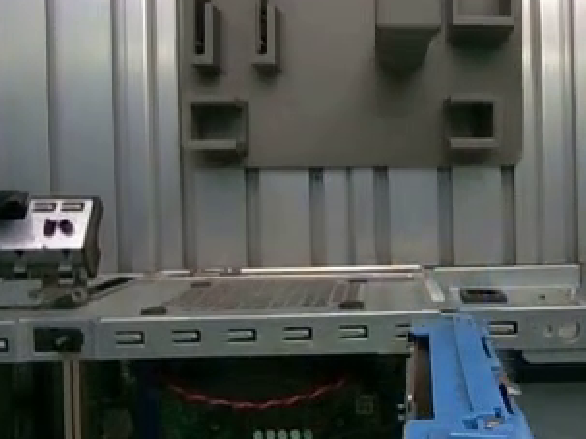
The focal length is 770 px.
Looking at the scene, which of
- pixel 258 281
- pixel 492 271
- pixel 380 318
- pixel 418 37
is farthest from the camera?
pixel 492 271

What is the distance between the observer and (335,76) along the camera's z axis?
1.527 feet

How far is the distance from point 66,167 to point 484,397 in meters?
0.384

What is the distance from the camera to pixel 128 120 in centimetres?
49.0

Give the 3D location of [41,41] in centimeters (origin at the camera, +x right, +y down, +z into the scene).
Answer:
(-15.1, -10.9, 49.4)

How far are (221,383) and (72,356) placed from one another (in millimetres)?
165

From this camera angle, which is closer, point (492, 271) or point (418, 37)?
point (418, 37)

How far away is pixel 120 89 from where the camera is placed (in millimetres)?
490

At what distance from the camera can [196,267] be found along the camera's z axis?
48.6 centimetres

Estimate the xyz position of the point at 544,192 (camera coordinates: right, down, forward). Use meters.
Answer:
(0.156, -0.017, 0.458)

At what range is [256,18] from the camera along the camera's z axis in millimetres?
467

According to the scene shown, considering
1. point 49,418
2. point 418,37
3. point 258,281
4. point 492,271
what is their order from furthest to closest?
1. point 49,418
2. point 492,271
3. point 258,281
4. point 418,37

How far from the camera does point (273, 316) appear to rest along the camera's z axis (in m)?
0.311

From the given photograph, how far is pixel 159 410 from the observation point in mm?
477

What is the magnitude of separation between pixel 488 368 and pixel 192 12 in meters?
0.337

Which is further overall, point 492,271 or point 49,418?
point 49,418

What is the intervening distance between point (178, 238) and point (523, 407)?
250 mm

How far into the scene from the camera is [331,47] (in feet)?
1.524

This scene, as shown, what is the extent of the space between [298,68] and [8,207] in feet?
0.613

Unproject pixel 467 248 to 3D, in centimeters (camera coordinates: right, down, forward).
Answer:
(10.8, 1.8, 46.5)

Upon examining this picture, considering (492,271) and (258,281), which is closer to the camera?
(258,281)

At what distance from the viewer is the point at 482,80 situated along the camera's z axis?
1.495 ft
